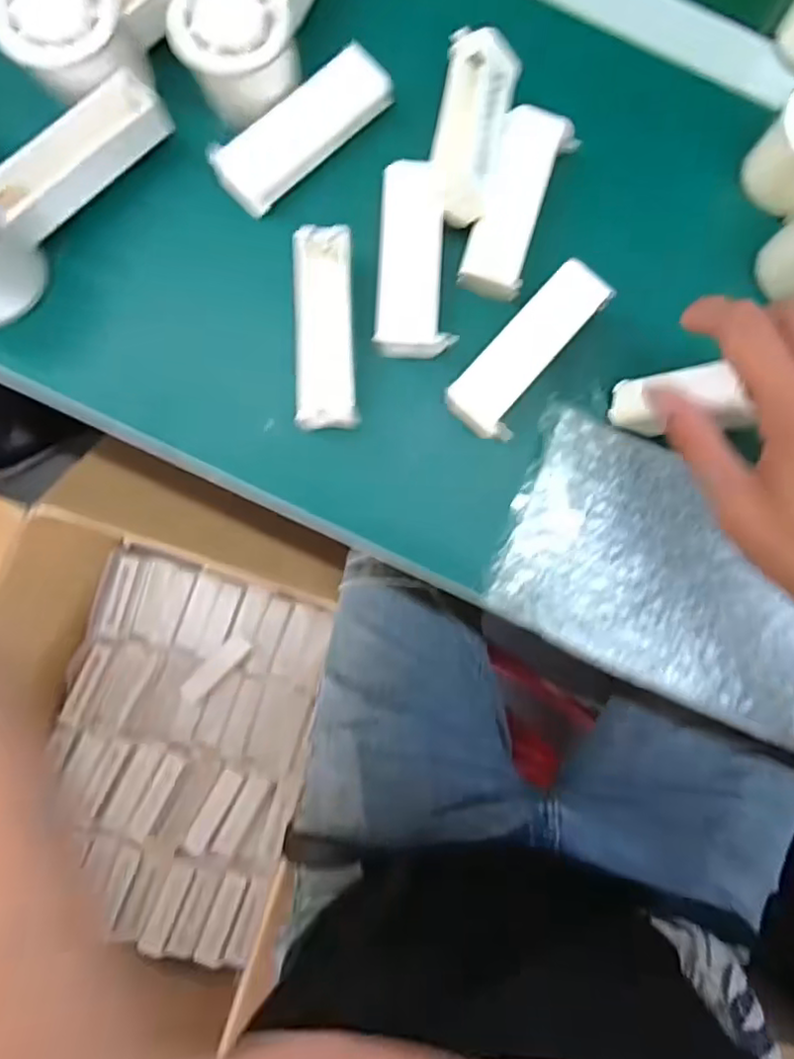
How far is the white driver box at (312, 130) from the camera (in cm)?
35.3
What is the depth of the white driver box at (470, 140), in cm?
35.0
